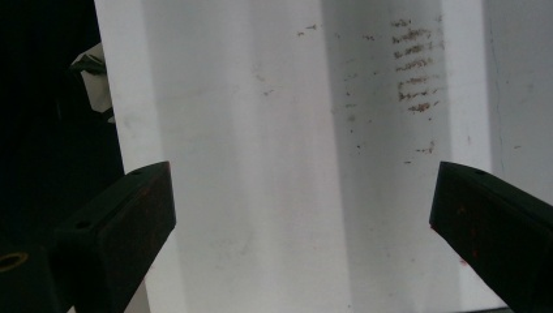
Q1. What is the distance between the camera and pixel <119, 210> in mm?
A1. Somewhere near 68 millimeters.

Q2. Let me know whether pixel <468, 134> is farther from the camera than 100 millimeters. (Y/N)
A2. Y

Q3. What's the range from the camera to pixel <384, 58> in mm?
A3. The depth is 233 millimeters.

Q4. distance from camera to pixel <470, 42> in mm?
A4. Approximately 233 millimeters.

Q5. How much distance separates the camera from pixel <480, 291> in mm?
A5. About 248 millimeters from the camera.

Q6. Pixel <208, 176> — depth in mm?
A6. About 238 millimeters from the camera.

